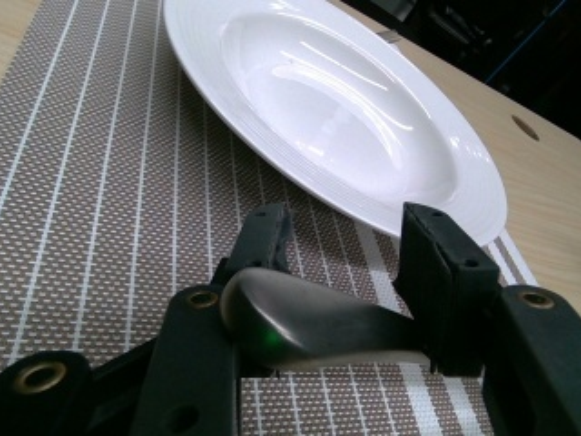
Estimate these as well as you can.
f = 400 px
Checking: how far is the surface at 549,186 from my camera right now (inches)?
It's roughly 15.9 in from the lens.
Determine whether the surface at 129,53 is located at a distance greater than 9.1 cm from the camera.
yes
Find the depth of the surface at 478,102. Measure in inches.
It's 18.5 in away.
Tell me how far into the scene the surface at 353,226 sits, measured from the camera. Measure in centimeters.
Roughly 19.7 cm from the viewpoint.
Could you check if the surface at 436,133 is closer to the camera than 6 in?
no
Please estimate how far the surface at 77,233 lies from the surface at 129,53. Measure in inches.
Approximately 4.3 in.
